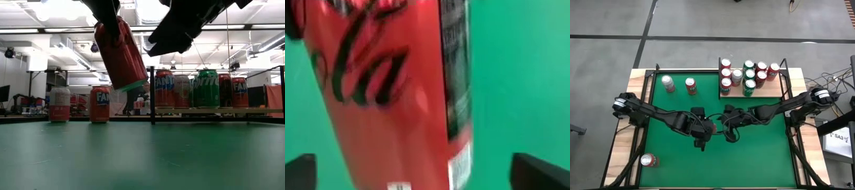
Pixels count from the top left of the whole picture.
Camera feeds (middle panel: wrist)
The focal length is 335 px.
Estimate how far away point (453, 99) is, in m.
0.12
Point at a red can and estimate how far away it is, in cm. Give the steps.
Position in the image: (386, 75)
Edge pixels: (315, 71), (467, 68)
Size in the image = √((467 − 315)² + (71 − 68)²) = 152 px
Physical size ≈ 5.3 cm
Depth = focal length × physical size ÷ size in the image = 335 × 5.3 ÷ 152 = 11.7 cm
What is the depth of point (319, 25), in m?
0.10
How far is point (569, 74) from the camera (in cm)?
31.1
